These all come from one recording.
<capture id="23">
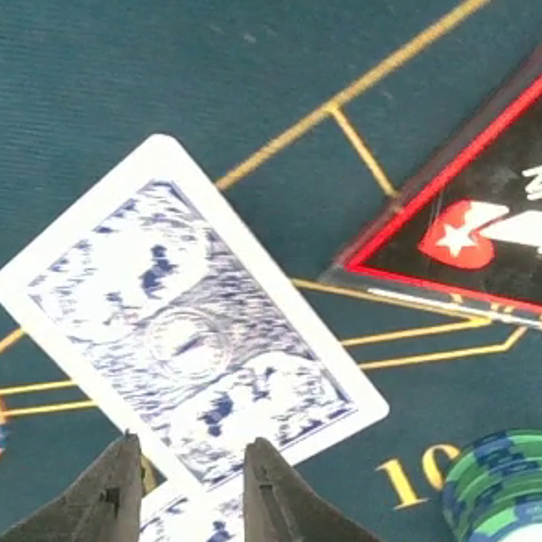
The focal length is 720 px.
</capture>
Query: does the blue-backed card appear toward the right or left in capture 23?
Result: Left
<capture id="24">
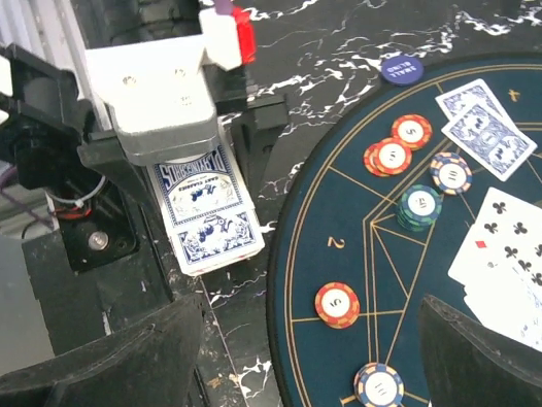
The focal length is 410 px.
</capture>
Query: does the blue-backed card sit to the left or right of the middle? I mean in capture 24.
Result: Right
